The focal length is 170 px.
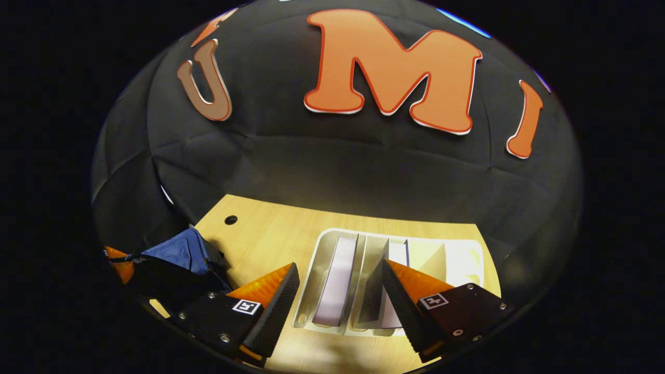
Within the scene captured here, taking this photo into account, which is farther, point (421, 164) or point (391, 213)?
point (391, 213)

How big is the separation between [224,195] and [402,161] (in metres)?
0.73

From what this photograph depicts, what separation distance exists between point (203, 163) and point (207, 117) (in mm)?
232

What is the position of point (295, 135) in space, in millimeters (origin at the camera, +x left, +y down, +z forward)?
(83, -143, 340)

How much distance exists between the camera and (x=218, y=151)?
425 millimetres

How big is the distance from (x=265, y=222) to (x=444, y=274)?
0.54 metres

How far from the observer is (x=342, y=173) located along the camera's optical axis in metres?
0.42

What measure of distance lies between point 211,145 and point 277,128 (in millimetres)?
279

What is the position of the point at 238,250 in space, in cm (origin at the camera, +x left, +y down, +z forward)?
(29.2, 20.3, 42.4)

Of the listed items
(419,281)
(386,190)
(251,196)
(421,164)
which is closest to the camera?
(419,281)

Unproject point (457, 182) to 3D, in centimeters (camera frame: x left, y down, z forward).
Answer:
(-32.7, -3.0, 34.5)

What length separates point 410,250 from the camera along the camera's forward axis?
285 mm

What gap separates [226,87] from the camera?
23.7 cm

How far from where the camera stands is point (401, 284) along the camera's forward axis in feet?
0.31

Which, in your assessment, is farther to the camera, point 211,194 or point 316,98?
point 211,194

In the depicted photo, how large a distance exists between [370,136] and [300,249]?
0.38m

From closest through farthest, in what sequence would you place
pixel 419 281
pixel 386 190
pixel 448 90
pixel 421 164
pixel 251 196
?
pixel 419 281 → pixel 448 90 → pixel 421 164 → pixel 386 190 → pixel 251 196

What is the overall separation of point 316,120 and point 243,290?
1.085 feet

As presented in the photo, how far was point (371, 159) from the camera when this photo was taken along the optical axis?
1.190 feet

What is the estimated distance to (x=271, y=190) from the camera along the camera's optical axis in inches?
21.14

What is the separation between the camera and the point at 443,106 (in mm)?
213

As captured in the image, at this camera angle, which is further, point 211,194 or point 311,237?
point 211,194

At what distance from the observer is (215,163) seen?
1.548 feet
